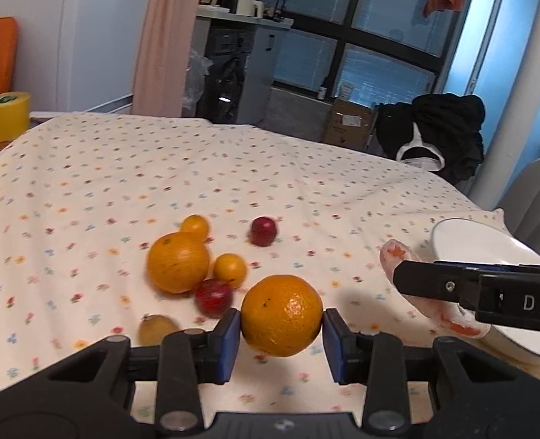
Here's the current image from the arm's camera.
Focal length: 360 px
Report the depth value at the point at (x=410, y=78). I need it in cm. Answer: ~251.2 cm
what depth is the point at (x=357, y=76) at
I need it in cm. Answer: ~263.5 cm
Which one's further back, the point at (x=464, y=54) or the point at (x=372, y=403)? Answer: The point at (x=464, y=54)
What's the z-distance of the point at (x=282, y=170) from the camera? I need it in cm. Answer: ~42.9 cm
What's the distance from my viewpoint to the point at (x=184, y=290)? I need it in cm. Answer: ~22.6 cm
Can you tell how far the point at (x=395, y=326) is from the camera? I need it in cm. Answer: ~25.1 cm
